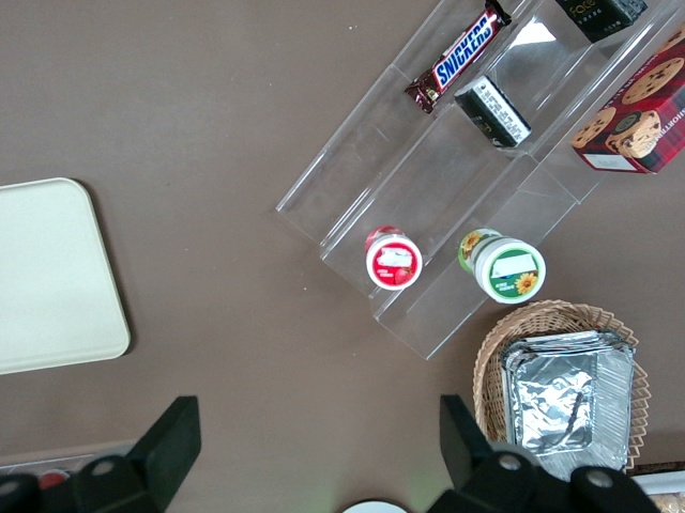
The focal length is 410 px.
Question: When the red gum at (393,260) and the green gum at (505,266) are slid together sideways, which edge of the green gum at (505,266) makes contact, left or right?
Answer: left

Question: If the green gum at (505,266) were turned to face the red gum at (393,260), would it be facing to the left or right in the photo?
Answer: left

